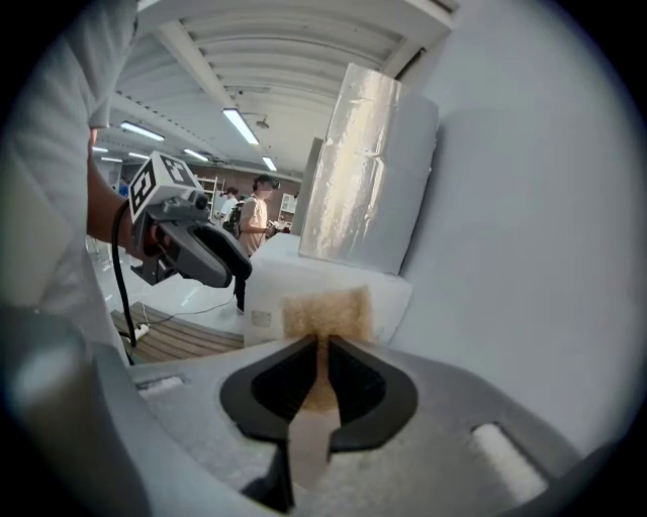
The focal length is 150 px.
From the look of it, the spot at pixel 313,275 is 15.7 inches from the camera.
The spot at pixel 450,145 sits 14.4 inches from the camera.
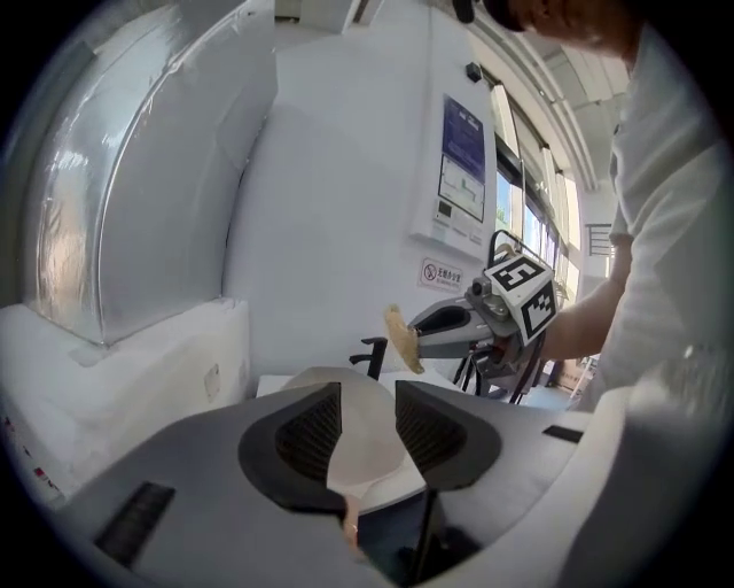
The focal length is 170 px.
From the look of it, the spot at pixel 286,424 is 2.1 inches from the camera.
The spot at pixel 252,334 sits 18.6 inches from the camera.
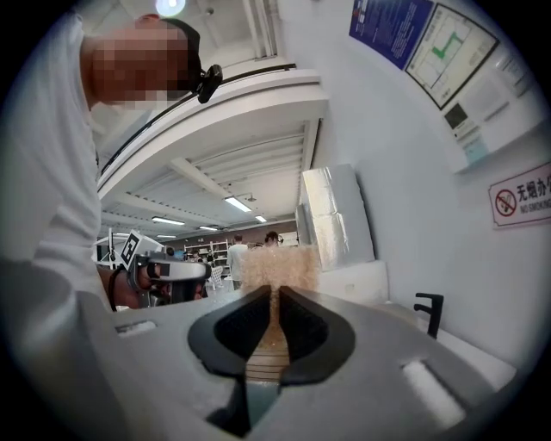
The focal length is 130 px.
From the look of it, the spot at pixel 245,299 is 3.1 inches from the camera.
The spot at pixel 289,168 sits 102.7 inches from the camera.
